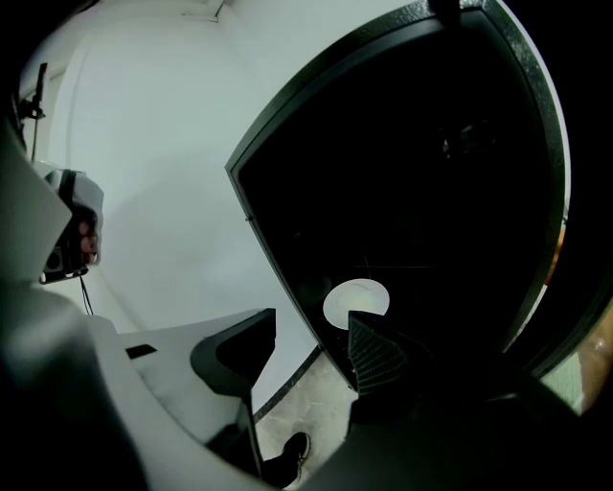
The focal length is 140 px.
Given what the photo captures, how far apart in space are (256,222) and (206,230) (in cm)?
36.0

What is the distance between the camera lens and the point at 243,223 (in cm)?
57.2

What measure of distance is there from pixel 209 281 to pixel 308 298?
396 millimetres

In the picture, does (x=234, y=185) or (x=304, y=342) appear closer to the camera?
(x=234, y=185)

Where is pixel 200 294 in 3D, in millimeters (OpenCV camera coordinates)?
(-390, 190, 442)

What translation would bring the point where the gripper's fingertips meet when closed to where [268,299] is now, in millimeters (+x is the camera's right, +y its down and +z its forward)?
(-171, 208, 522)

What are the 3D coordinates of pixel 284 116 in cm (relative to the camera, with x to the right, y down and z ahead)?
(-2.3, -12.8, 11.8)

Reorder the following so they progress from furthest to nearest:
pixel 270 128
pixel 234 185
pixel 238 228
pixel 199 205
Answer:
pixel 238 228 > pixel 199 205 > pixel 234 185 > pixel 270 128

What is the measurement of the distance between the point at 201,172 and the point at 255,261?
0.425 m

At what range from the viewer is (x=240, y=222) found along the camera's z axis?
1.848 feet

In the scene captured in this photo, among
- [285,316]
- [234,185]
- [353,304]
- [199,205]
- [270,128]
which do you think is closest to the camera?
[270,128]

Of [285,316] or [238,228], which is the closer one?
[238,228]

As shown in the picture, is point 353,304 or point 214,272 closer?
point 353,304

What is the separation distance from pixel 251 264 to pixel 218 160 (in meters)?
0.459

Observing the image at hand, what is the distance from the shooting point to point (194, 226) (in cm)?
44.4

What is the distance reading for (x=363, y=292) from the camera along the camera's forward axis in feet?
1.047

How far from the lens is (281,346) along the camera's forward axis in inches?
25.46

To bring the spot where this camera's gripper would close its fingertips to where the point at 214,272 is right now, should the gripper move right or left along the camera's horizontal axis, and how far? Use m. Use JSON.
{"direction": "left", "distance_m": 0.343}

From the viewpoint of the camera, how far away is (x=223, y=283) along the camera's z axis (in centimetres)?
50.4

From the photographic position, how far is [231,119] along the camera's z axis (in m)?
0.518

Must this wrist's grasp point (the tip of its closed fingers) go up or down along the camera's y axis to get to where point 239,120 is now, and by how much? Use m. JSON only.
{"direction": "up", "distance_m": 0.656}

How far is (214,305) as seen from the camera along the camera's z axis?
471 mm

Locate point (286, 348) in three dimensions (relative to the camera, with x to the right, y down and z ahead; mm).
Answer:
(-109, 564, 669)

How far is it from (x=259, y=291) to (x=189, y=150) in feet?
2.149

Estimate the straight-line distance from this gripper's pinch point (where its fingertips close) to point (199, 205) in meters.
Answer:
0.558

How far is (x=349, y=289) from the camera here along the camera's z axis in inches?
13.61

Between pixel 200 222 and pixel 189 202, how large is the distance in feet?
0.273
